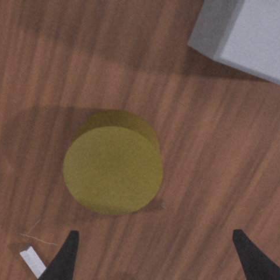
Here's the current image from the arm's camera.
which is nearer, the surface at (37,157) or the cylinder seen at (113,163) The cylinder seen at (113,163).
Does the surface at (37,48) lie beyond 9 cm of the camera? Yes.
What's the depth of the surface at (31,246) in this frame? 15.8 cm.
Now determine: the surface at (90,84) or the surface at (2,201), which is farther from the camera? The surface at (2,201).
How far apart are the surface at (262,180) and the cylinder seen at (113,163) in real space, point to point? 7.2 cm.
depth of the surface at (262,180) 14.6 cm.
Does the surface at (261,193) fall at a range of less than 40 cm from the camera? Yes.
